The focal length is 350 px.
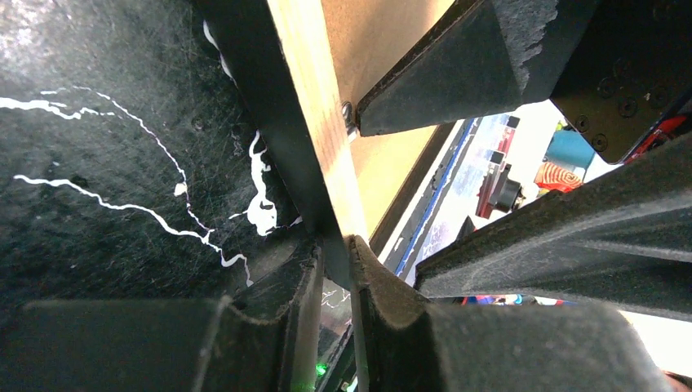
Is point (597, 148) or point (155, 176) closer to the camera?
point (155, 176)

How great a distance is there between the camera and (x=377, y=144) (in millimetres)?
164

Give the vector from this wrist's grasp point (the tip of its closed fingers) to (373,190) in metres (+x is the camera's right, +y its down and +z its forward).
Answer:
(0.020, -0.022, 0.031)

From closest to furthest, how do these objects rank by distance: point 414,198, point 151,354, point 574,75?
point 151,354, point 574,75, point 414,198

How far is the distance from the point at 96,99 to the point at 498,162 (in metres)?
0.926

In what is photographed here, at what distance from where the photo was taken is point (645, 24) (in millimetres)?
101

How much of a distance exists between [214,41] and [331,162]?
0.143ft

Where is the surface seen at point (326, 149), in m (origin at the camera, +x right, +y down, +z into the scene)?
(-0.004, -0.014, 0.099)

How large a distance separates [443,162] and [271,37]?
322 millimetres

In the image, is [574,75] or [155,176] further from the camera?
[574,75]

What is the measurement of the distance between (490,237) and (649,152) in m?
0.032

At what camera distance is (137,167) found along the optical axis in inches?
2.91

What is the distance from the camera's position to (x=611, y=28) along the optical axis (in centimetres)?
11.0

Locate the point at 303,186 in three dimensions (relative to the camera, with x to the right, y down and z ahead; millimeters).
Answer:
(-12, -4, 114)

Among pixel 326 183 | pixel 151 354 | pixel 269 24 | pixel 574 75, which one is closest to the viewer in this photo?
pixel 151 354

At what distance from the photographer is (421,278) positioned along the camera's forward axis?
84 millimetres

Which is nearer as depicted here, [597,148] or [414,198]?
[597,148]

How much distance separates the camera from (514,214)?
0.241 feet

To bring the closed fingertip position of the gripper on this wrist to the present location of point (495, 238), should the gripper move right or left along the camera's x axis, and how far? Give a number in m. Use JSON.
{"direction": "right", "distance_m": 0.035}

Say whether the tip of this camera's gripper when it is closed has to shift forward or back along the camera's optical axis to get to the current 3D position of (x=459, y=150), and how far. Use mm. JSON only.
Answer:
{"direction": "forward", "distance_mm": 258}

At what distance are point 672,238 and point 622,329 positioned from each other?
0.060m

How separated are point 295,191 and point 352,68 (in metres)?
0.046

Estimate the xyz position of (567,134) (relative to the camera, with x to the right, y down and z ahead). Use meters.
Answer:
(1.546, -0.442, 2.367)

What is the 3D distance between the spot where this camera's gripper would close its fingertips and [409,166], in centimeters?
9.1

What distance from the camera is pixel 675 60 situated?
0.313 feet

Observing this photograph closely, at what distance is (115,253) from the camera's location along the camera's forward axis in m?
0.077

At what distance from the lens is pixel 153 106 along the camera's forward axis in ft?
0.235
